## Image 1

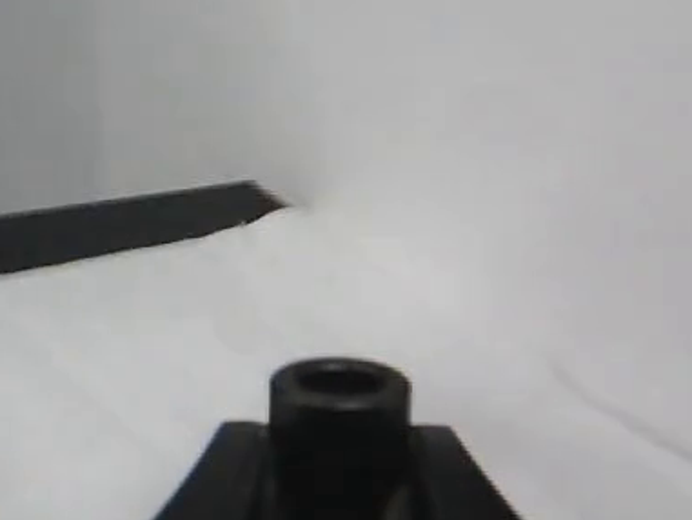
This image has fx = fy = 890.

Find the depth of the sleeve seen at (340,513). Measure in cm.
10.3
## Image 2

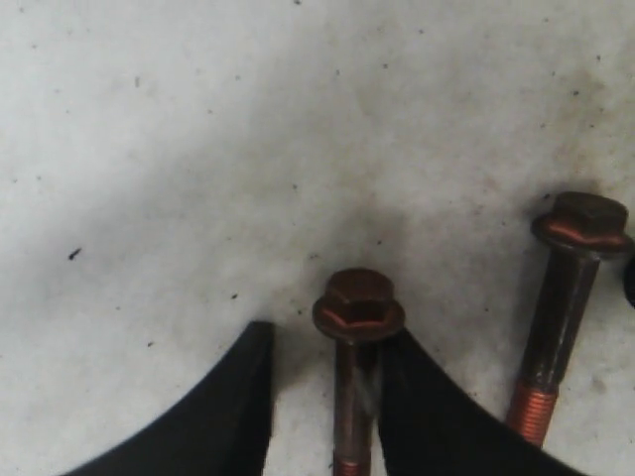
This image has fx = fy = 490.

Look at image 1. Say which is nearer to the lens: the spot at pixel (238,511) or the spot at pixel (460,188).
spot at pixel (238,511)
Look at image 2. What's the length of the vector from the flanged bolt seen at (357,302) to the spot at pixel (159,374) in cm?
5.4
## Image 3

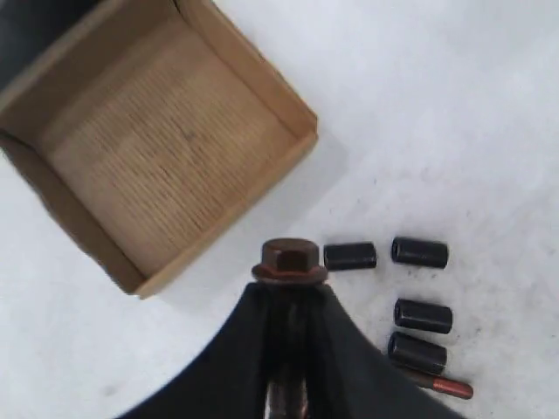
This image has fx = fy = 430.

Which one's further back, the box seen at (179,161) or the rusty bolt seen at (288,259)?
box
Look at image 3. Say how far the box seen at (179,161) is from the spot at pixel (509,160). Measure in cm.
23.7
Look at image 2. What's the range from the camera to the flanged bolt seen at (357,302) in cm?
10.2
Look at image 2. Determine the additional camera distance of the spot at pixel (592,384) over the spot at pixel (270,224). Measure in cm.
2.1
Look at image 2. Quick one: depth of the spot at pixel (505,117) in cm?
10.7
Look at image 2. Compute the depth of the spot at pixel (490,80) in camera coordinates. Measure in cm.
10.4
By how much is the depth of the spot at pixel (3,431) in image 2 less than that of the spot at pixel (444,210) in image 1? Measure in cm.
61.3
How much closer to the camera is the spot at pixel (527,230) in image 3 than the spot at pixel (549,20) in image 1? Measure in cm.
34.5
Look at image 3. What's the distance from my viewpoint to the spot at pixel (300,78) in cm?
32.1
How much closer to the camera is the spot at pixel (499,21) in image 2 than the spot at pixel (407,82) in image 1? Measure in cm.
62.4
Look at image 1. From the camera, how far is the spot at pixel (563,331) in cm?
71.7
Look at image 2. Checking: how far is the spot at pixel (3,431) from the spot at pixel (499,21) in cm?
14.8
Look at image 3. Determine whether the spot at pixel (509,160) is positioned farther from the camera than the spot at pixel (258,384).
yes
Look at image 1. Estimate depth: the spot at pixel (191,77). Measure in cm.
84.9
